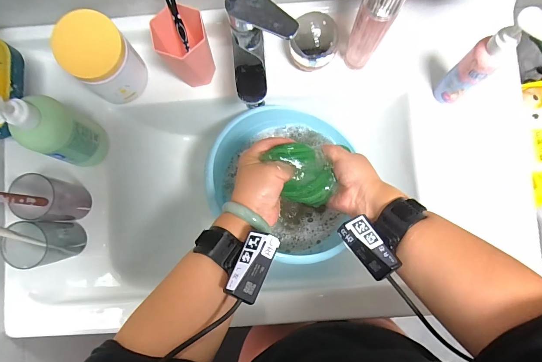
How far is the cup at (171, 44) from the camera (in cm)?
44.0
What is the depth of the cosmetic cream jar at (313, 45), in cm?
45.4
